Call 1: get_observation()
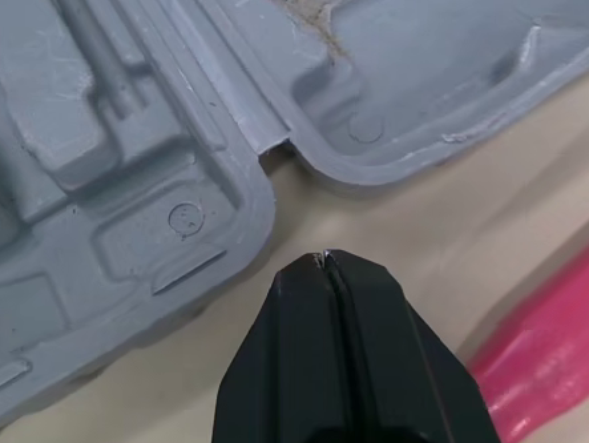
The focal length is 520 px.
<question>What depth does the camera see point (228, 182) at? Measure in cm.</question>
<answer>11.3</answer>
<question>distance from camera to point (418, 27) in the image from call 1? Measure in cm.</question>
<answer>13.8</answer>
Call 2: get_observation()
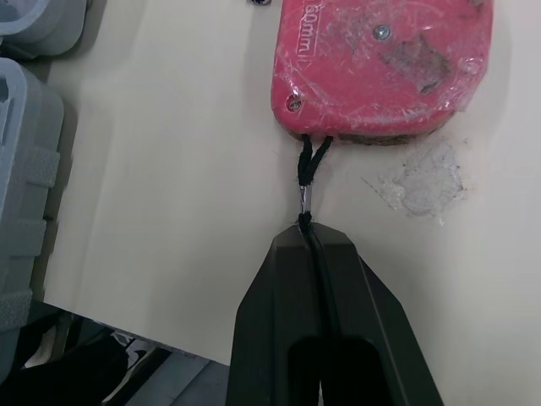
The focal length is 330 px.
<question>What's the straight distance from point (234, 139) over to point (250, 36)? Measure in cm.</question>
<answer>3.7</answer>
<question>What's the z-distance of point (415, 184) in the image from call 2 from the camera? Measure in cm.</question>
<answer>9.7</answer>
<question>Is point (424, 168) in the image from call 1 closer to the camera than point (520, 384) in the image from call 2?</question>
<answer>Nope.</answer>
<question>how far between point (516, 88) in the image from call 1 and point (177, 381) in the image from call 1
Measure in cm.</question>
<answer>10.2</answer>
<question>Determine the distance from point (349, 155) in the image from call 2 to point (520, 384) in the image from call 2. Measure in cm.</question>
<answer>7.5</answer>
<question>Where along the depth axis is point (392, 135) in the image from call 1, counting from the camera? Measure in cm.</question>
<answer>12.7</answer>
